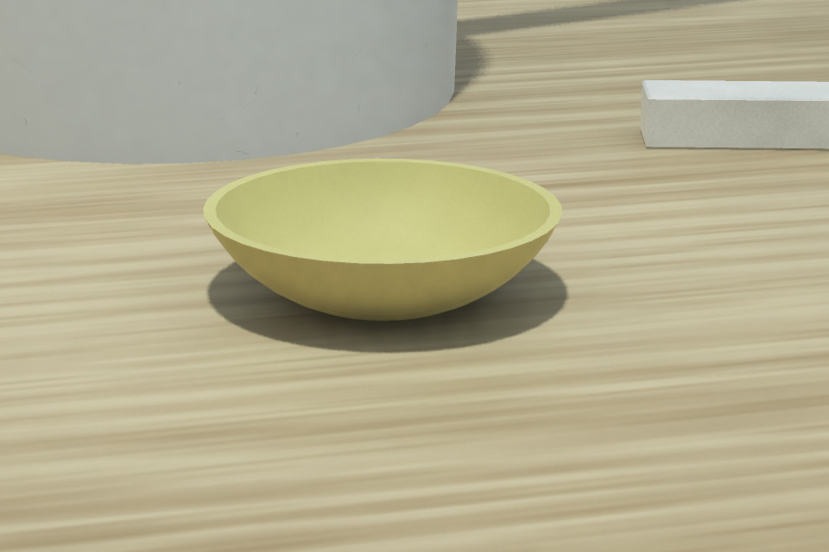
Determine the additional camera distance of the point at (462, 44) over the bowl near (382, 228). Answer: ~24.2 centimeters
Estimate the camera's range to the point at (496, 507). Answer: ~41.8 centimeters
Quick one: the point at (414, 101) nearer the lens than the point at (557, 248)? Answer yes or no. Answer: no
